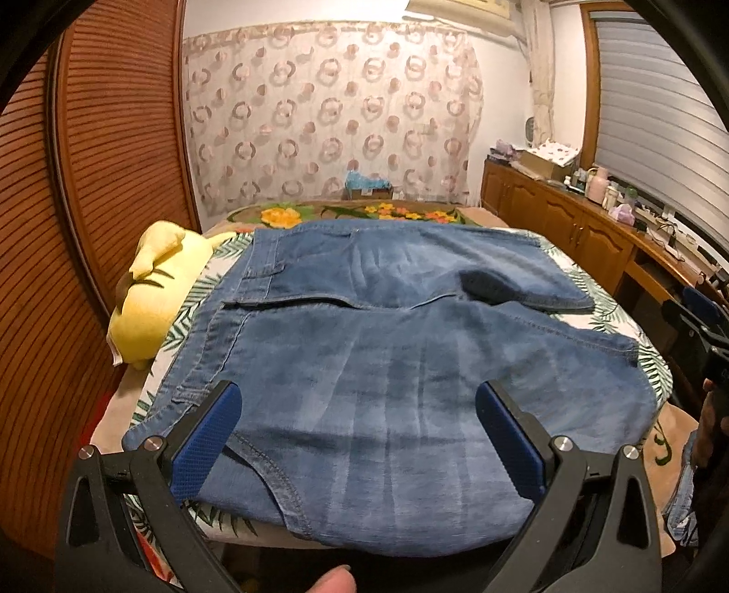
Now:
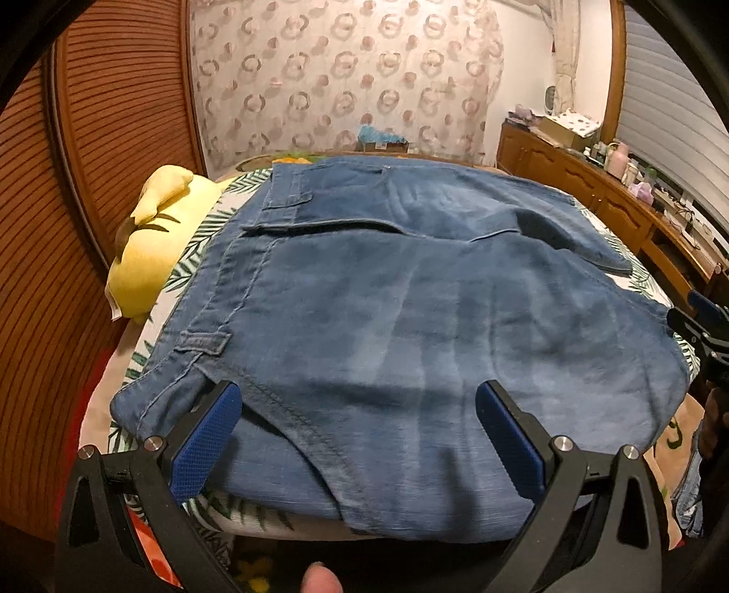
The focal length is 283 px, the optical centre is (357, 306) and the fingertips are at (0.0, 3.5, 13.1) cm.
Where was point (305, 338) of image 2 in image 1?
[267, 396]
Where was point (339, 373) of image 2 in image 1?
[289, 423]
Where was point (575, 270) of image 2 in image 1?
[515, 322]
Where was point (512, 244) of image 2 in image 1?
[448, 308]
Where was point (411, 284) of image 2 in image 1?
[352, 352]
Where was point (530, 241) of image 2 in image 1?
[466, 303]
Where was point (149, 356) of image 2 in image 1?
[151, 404]
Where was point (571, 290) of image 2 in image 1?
[503, 345]
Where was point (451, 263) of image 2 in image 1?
[389, 331]
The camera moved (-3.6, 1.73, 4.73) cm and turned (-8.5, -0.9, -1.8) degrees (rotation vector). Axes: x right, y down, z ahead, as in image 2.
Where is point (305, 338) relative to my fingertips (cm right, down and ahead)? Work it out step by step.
In image 1: (267, 396)
Lens distortion: too large to triangulate
Depth ≈ 15.4 cm
Right of the camera = (x - centre x) × depth / focal length = (305 - 357) × 15.4 / 283 = -2.8 cm
Down from the camera = (y - centre y) × depth / focal length = (338 - 306) × 15.4 / 283 = 1.7 cm
From the fingertips = (right, down, depth) - fingertips = (-2.8, 1.7, 15.4) - (0.0, 3.5, 13.1) = (-2.8, -1.8, 2.3) cm
Is that point where the fingertips would close? no
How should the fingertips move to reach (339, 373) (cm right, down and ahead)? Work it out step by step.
In image 1: (289, 423)
Lens distortion: too large to triangulate
Depth ≈ 14.0 cm
Right of the camera = (x - centre x) × depth / focal length = (339 - 357) × 14.0 / 283 = -0.9 cm
Down from the camera = (y - centre y) × depth / focal length = (373 - 306) × 14.0 / 283 = 3.3 cm
From the fingertips = (right, down, depth) - fingertips = (-0.9, 3.3, 14.0) - (0.0, 3.5, 13.1) = (-0.9, -0.2, 0.9) cm
Is that point where the fingertips would close? maybe
